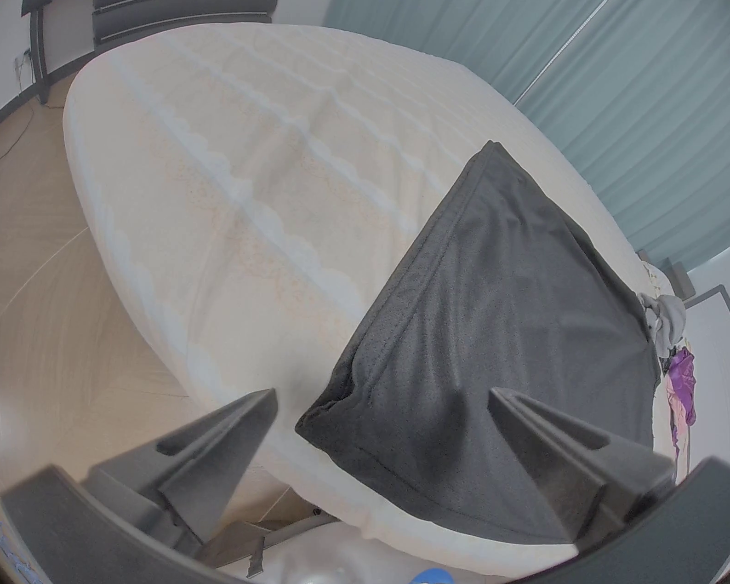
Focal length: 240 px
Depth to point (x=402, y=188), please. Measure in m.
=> Depth: 0.181 metres.
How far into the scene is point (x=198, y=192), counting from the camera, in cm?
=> It's roughly 11.7 centimetres from the lens.
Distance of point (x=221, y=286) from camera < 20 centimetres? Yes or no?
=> yes
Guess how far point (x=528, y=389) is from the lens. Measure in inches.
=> Its depth is about 5.5 inches.
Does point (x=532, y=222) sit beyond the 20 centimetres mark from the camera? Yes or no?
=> yes
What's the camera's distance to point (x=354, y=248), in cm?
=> The depth is 14.2 centimetres.
